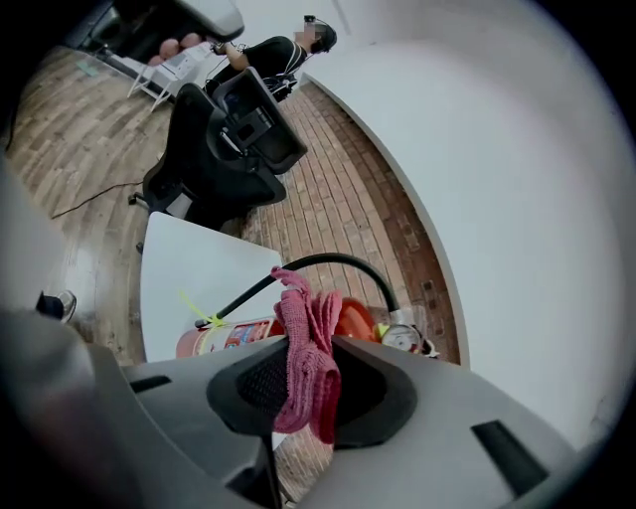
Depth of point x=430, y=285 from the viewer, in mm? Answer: 515 mm
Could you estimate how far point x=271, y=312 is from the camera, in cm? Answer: 60.7 cm
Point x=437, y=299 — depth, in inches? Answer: 19.5 in
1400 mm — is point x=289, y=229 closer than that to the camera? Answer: Yes
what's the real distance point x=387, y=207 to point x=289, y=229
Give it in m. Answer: 0.517 m
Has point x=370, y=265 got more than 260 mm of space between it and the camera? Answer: No
